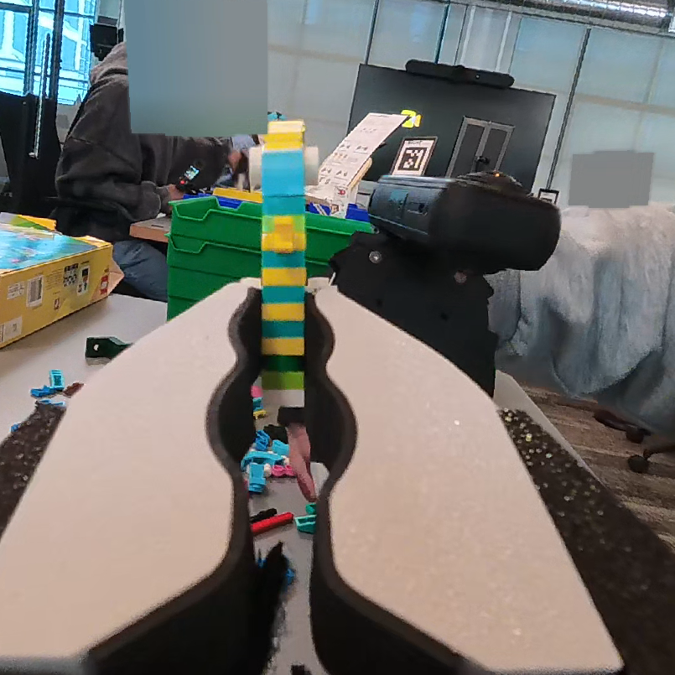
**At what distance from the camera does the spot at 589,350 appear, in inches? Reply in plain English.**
Looking through the camera, the spot at 589,350 is about 16.7 inches away.

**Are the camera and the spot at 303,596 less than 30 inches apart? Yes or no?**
yes

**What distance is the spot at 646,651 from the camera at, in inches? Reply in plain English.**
The photo places the spot at 646,651 at a depth of 2.7 inches.

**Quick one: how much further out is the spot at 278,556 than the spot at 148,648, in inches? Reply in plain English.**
Measured from the camera, the spot at 278,556 sits behind the spot at 148,648 by 9.2 inches.

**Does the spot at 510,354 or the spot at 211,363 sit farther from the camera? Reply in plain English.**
Of the spot at 510,354 and the spot at 211,363, the more distant from the viewpoint is the spot at 510,354.

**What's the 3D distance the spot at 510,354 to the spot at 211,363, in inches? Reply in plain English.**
Going straight from the spot at 510,354 to the spot at 211,363 covers 13.9 inches.

